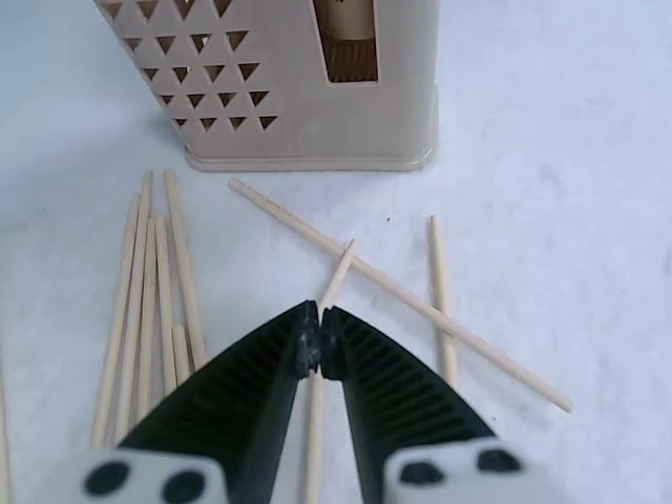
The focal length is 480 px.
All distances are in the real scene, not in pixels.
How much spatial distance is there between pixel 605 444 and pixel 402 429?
0.434ft

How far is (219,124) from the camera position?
247mm

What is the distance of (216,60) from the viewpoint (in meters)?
0.209

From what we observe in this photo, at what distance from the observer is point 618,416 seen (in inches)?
7.14

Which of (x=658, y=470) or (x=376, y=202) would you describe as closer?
(x=658, y=470)

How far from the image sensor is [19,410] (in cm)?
22.1

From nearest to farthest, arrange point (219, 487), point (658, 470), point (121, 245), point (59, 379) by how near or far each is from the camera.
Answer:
point (219, 487), point (658, 470), point (59, 379), point (121, 245)

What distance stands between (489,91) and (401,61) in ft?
0.331

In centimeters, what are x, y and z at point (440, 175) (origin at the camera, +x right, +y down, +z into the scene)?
(5.9, -3.7, 25.3)

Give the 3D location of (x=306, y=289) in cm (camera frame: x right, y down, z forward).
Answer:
(-1.2, 2.1, 23.1)

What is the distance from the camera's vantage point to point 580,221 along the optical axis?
226 mm

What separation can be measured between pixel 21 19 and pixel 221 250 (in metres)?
0.337

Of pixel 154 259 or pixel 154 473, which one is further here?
pixel 154 259

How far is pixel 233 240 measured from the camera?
9.98 inches

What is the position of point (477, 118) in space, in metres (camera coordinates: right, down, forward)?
(0.083, -0.072, 0.269)

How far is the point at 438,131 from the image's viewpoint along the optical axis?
0.877ft

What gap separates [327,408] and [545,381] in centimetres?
8.9

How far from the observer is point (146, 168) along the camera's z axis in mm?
294

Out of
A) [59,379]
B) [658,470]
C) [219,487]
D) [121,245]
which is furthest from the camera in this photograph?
[121,245]

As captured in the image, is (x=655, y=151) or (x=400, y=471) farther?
(x=655, y=151)

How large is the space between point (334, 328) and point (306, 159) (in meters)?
0.153

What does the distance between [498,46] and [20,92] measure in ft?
1.134

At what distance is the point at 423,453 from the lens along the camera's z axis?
78mm
